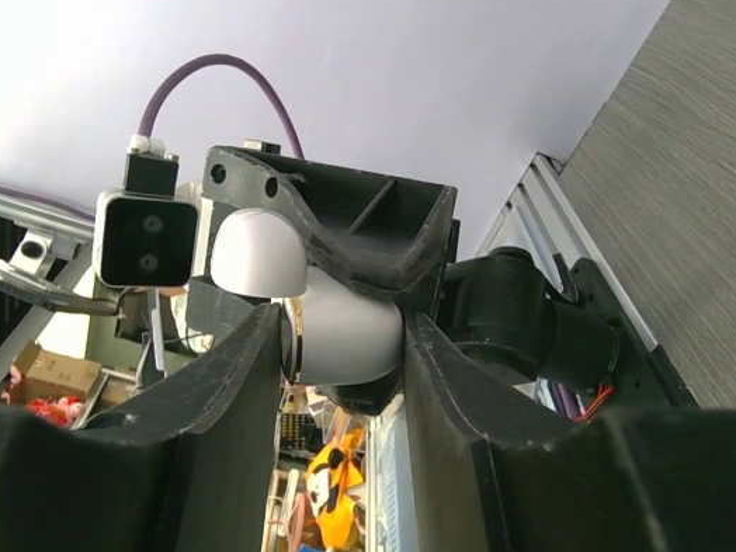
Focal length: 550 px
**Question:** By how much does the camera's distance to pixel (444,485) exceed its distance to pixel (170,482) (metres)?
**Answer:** 0.025 m.

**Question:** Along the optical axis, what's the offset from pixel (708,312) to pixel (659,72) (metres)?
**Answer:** 0.125 m.

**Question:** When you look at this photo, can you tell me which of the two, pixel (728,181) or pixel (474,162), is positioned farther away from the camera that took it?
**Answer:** Pixel (474,162).

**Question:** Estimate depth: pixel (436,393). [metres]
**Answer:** 0.090 m.

